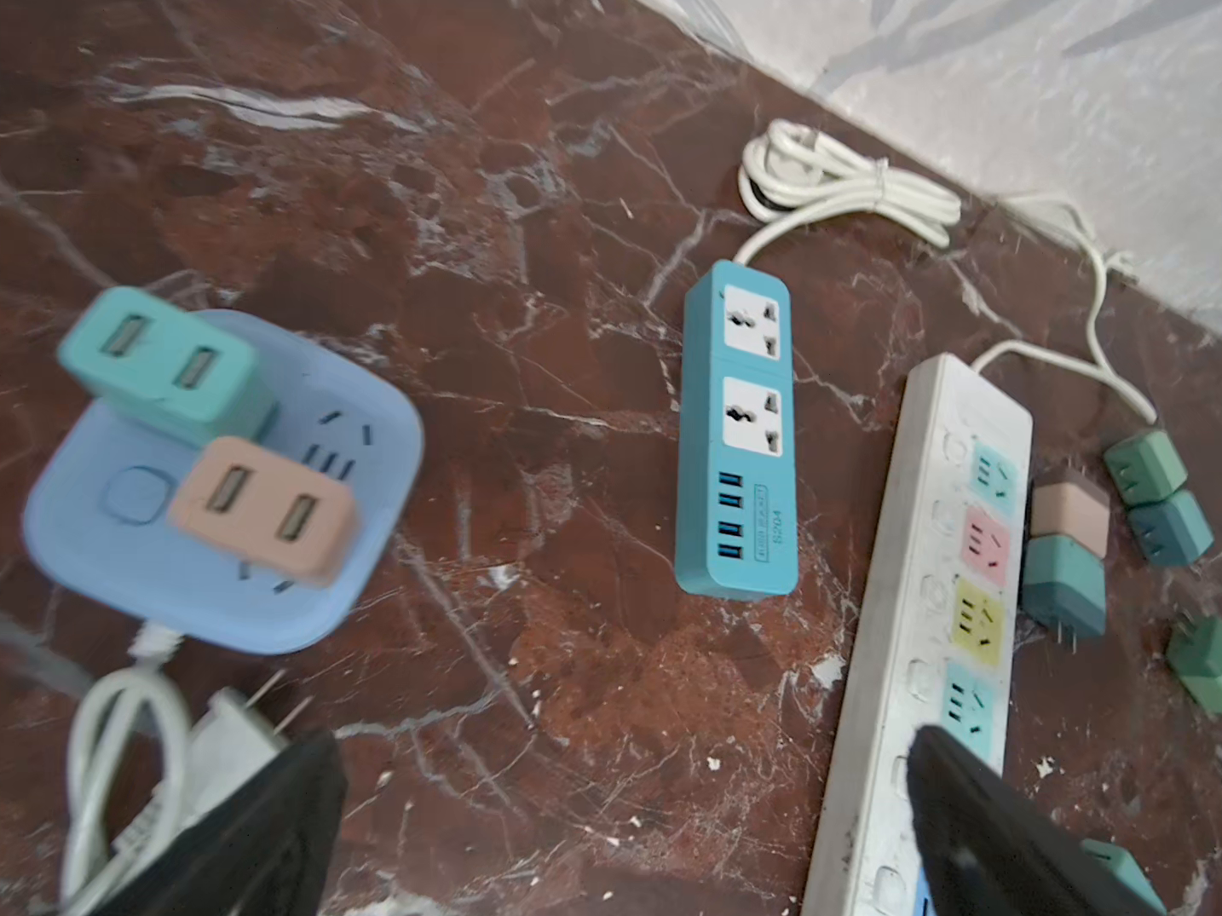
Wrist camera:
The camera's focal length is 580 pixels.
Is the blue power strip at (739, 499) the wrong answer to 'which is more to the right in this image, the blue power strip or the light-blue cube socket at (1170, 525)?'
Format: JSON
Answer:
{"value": "yes"}
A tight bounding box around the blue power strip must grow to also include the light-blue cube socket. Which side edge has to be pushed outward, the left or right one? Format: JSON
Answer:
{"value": "right"}
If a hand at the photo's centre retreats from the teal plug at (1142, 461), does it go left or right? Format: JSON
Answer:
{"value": "left"}
